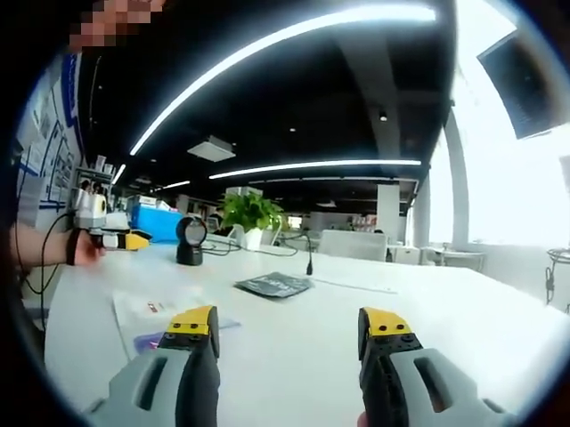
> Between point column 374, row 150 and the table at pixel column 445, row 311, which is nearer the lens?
the table at pixel column 445, row 311
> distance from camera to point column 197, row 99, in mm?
approx. 2309 mm
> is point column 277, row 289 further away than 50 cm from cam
nope
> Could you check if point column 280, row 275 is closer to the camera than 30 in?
yep
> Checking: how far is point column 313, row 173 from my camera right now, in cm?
approx. 488.4 cm
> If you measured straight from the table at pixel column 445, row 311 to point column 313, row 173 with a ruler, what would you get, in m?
approx. 4.852 m
